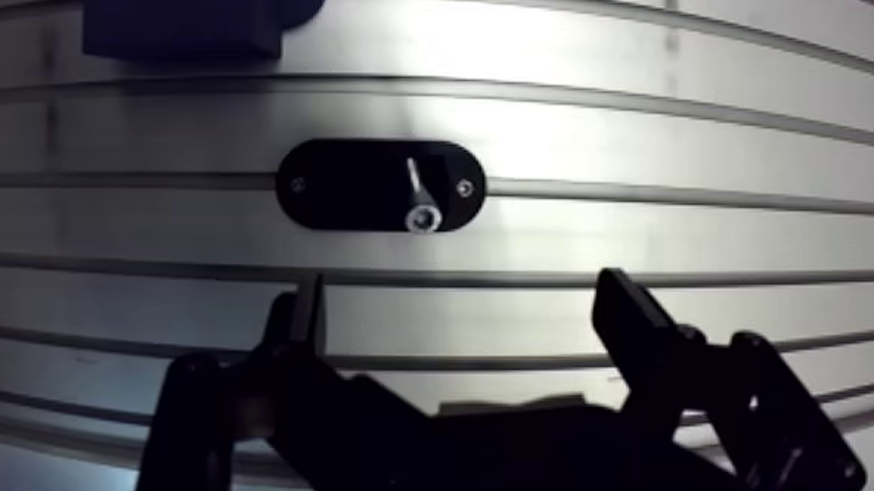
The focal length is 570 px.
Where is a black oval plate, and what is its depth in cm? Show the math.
Position in the image: (344, 185)
Edges: (275, 182), (486, 188)
Size in pixels = √((486 − 275)² + (188 − 182)²) = 211 px
Actual size ≈ 10.4 cm
Distance from the camera = focal length × actual size / size in pixels = 570 × 10.4 / 211 = 28.1 cm
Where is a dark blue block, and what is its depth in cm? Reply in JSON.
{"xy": [183, 2], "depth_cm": 20.2}
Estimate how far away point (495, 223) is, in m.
0.29
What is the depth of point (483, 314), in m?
0.30
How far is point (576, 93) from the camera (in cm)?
28.0
